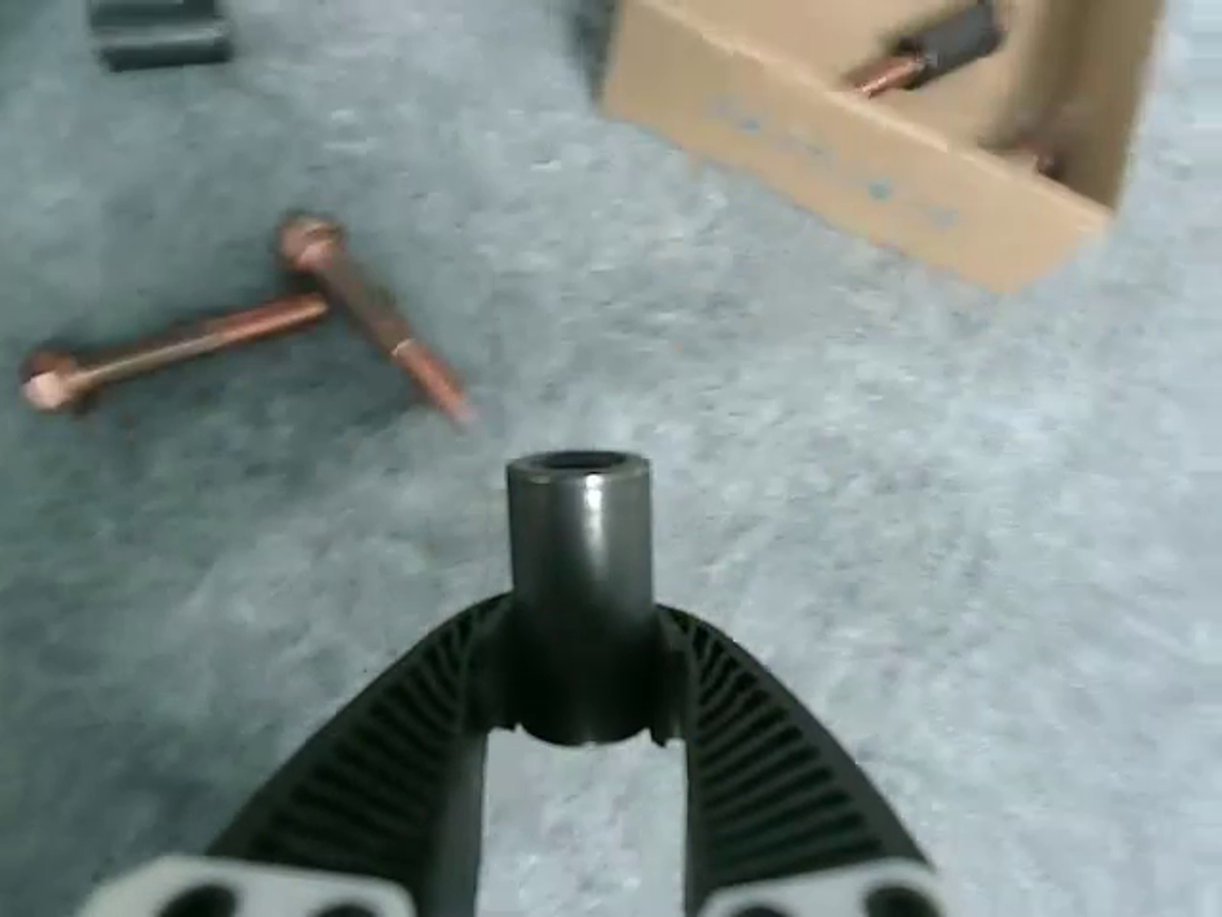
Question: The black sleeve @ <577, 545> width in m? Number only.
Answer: 0.02

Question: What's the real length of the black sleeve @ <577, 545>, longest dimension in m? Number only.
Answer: 0.04

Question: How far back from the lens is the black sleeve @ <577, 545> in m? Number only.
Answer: 0.10

